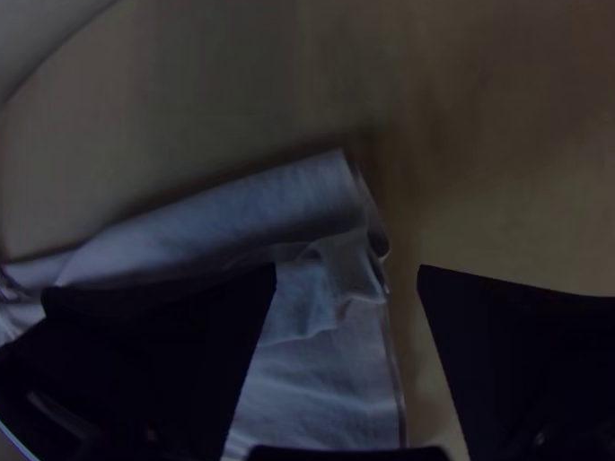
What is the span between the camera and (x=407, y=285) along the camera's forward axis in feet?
0.486

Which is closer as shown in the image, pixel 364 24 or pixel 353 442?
pixel 364 24

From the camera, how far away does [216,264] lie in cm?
15.8

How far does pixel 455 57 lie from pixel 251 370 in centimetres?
20.7

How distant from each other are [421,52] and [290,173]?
0.093 meters

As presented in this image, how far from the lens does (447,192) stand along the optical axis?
13.8cm

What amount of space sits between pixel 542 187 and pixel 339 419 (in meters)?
0.177

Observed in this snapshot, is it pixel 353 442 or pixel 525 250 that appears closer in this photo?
pixel 525 250

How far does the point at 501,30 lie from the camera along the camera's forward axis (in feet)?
0.390

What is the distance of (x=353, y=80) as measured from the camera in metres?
0.141

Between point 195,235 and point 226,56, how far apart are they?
10.2cm

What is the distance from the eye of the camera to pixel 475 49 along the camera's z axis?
12.5 centimetres

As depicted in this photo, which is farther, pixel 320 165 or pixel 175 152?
pixel 175 152

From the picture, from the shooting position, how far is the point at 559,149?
0.121 metres

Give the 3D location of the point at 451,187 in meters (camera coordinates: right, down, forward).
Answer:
(0.070, -0.020, 0.138)

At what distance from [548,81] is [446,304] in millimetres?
139

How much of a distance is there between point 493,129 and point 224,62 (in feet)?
0.501

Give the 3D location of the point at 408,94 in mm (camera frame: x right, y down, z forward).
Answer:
(49, -67, 136)

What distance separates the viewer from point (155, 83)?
16.5 cm

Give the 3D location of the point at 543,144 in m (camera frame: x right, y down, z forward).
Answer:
(0.124, -0.042, 0.123)

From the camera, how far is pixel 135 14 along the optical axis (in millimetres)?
165
